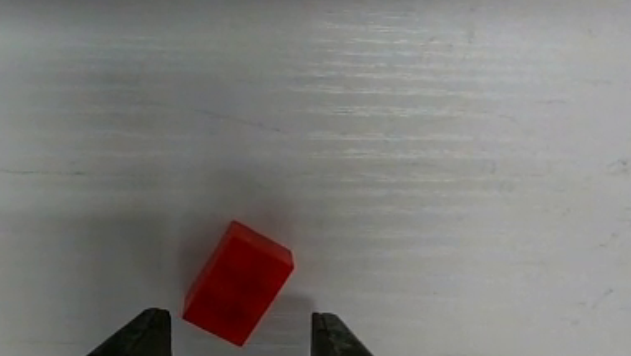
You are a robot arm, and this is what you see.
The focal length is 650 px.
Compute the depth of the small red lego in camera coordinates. 14.7 centimetres
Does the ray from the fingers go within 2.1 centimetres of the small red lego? yes
